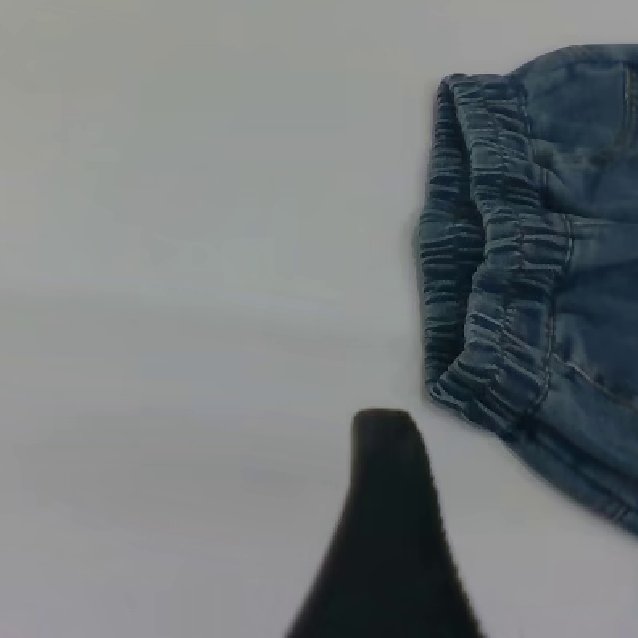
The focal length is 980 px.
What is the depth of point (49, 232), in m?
0.548
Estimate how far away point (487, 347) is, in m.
0.507
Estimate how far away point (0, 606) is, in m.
0.425
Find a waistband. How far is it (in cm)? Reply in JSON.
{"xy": [485, 269], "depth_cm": 53.8}
